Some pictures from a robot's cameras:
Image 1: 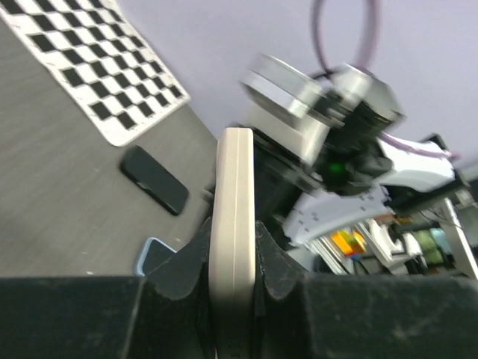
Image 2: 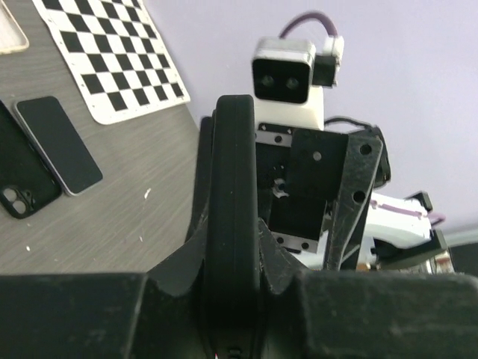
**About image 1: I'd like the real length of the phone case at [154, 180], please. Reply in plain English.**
That's around 151 millimeters.

